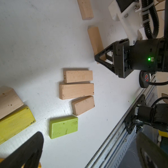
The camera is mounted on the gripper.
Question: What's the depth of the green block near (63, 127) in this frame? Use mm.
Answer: 194 millimeters

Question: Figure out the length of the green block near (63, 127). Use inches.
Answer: 2.4 inches

